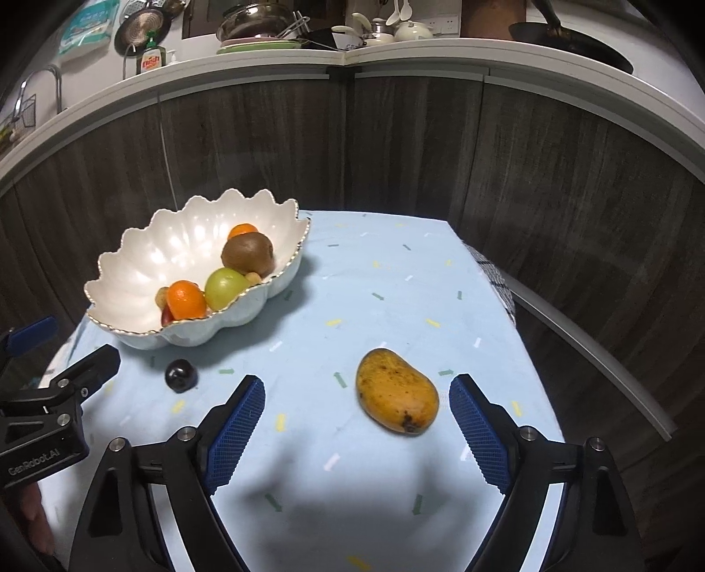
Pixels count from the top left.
(1) how wide the yellow fruit seen at (395,394) is, in centimetres? No need to be exact. Just the number.
Solution: 5
(2) Which object has the greater depth, the scalloped white bowl seen at (182,243) or the large orange seen at (184,296)?
Solution: scalloped white bowl
(3) Give me the range from the camera to the kiwi seen at (248,253). Answer in centimetres. No need to be exact. Just the number.
Solution: 27
